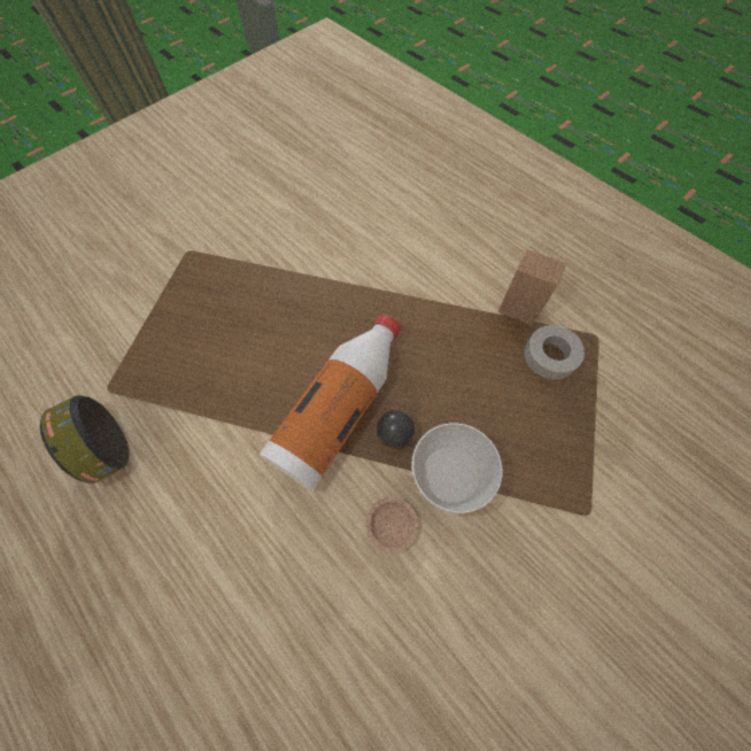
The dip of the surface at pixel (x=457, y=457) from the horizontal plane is 1 deg.
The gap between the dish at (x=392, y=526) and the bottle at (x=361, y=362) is 6 centimeters.
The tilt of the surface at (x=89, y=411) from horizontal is 90 deg.
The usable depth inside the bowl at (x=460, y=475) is 4 centimeters.
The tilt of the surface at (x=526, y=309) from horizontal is 90 deg.
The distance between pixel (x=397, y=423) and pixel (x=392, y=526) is 10 centimeters.
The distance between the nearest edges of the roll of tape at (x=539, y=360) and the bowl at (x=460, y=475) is 12 centimeters.
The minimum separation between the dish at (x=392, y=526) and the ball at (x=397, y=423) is 5 centimeters.
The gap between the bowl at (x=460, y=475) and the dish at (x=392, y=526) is 2 centimeters.
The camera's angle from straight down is 25 deg.
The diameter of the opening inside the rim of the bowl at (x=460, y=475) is 8 centimeters.
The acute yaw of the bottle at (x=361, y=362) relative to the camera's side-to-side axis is 58 deg.
